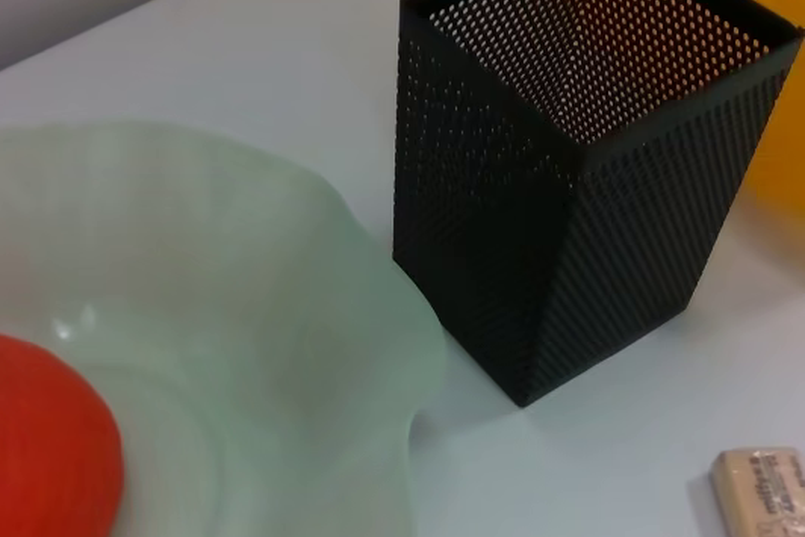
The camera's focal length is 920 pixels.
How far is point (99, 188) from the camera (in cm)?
30.6
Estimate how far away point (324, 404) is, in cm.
27.2
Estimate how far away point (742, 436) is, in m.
0.28
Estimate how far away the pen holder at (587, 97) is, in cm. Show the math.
Real span ~ 10.3 cm
Opposite edges: (398, 94), (718, 231)
Span in the image = sqrt((718 - 398)**2 + (231 - 94)**2) = 348 px
Depth = focal length * real span / span in the image = 920 * 10.3 / 348 = 27.2 cm
